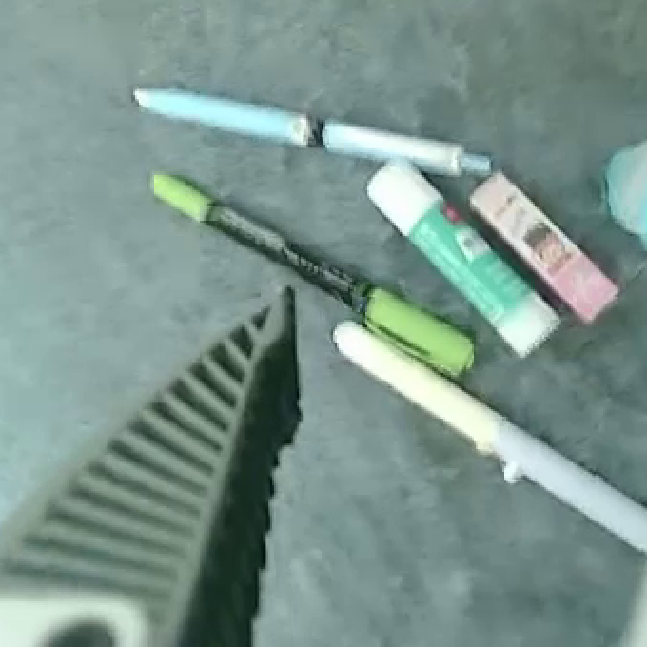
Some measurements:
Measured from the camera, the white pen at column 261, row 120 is 33.2 cm away.
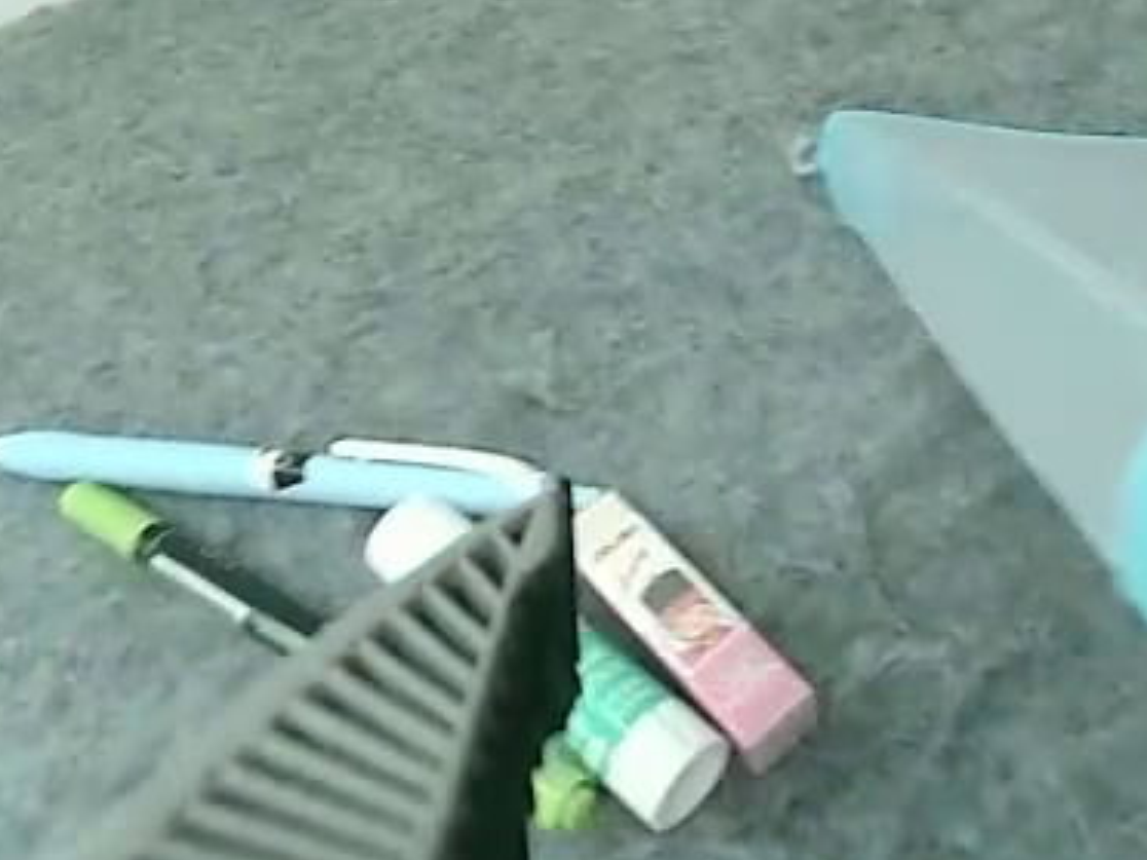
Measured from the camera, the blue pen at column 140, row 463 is 29.2 cm away.
